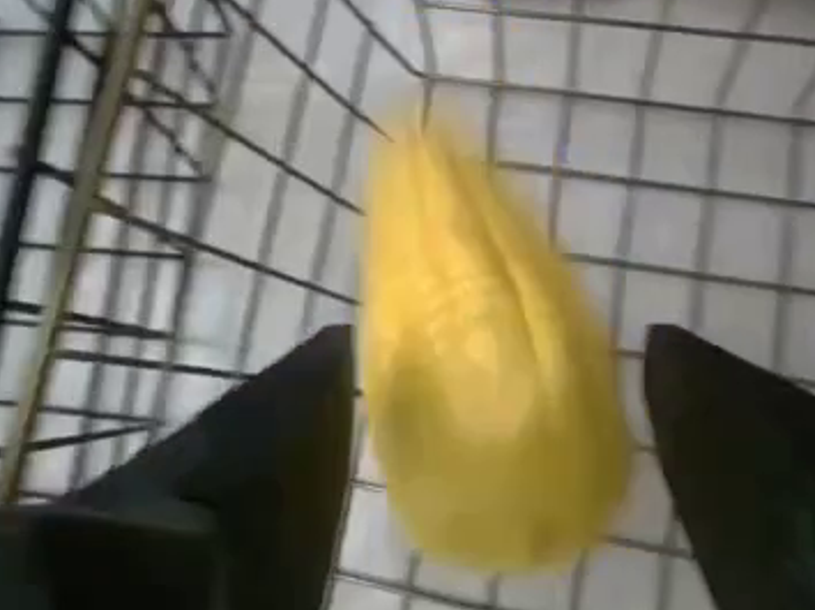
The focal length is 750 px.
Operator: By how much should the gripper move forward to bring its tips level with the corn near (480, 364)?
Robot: 3.2 cm
